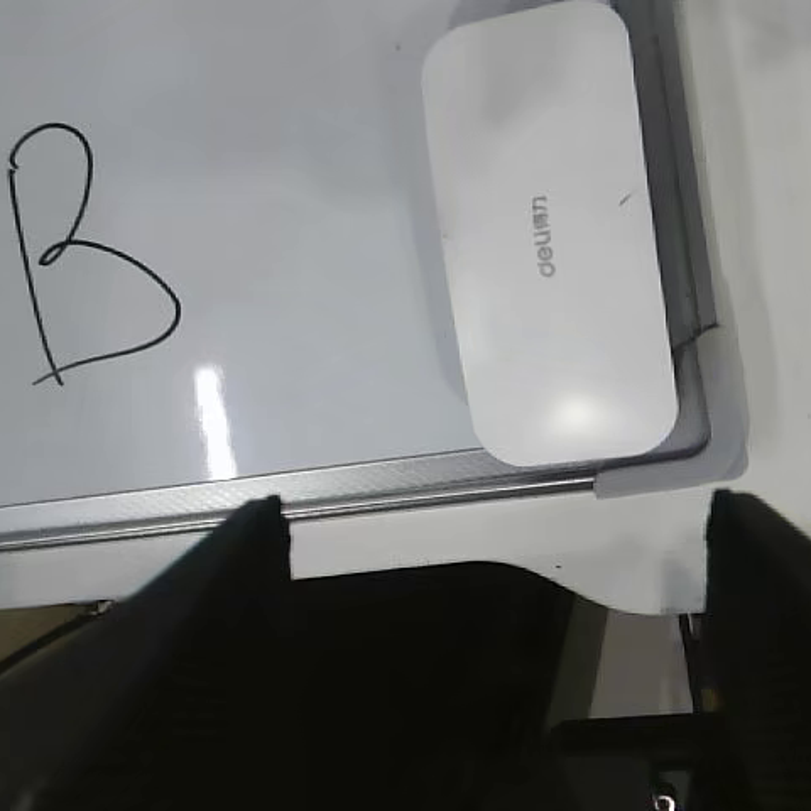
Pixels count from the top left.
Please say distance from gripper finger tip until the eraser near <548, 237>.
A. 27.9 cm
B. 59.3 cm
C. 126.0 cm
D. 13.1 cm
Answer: D.
